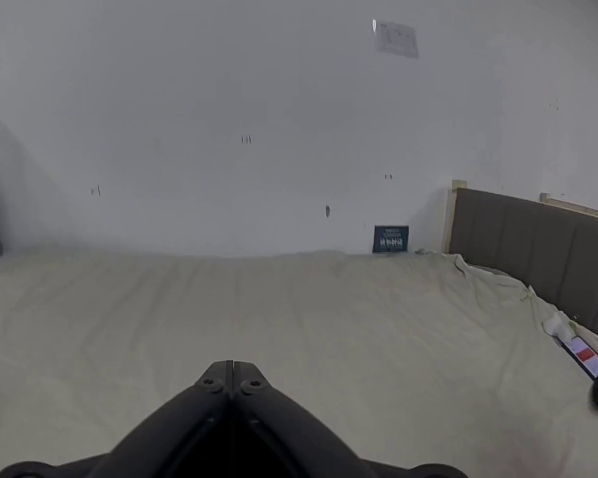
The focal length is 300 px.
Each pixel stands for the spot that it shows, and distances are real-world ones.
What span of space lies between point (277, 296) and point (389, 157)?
79.7cm

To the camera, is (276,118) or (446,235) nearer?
(276,118)

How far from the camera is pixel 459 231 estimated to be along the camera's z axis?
1188 mm

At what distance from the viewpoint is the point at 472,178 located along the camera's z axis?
1325 millimetres

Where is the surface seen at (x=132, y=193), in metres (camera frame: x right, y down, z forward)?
(-0.659, -0.185, 1.053)

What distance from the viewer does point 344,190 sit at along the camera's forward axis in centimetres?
121.9

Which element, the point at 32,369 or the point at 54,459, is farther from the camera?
the point at 32,369

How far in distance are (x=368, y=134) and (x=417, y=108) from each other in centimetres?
28.3

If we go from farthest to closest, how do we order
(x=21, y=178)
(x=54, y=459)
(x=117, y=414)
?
(x=21, y=178) > (x=117, y=414) > (x=54, y=459)

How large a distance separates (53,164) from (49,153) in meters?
0.058

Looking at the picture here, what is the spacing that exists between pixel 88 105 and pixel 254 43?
732 mm

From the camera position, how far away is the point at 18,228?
3.152ft

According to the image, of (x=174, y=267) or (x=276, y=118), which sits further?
(x=276, y=118)

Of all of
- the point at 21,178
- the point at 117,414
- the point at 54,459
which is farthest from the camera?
the point at 21,178

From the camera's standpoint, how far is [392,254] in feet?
4.081

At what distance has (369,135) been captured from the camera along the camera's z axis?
1184 millimetres

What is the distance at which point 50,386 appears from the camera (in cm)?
32.4

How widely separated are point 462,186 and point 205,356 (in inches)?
48.91

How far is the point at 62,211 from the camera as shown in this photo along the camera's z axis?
39.36 inches

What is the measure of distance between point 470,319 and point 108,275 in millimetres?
1053

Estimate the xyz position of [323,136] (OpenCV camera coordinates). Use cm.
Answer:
(11.0, -40.5, 115.1)

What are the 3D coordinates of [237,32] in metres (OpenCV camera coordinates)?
(-0.203, -0.825, 0.984)

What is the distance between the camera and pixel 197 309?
672 mm
